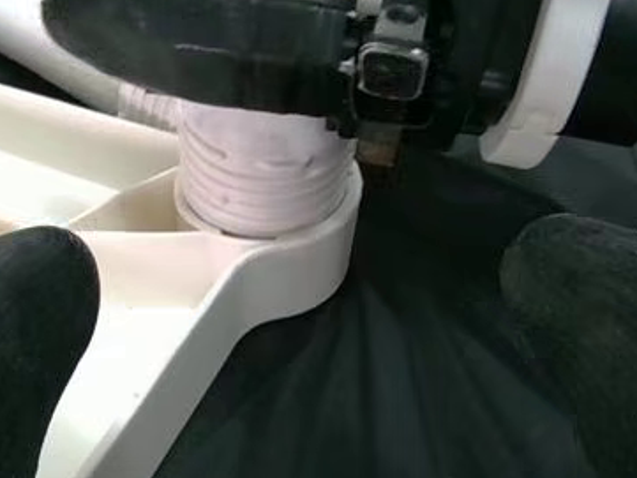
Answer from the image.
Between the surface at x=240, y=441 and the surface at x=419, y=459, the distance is 5.0 cm.
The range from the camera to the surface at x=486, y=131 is 15.6 cm.
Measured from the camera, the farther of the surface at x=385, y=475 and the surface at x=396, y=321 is the surface at x=396, y=321.
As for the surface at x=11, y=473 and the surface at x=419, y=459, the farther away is the surface at x=419, y=459.
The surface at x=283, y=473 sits 19.9 cm from the camera.
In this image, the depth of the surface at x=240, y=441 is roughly 20.6 cm.
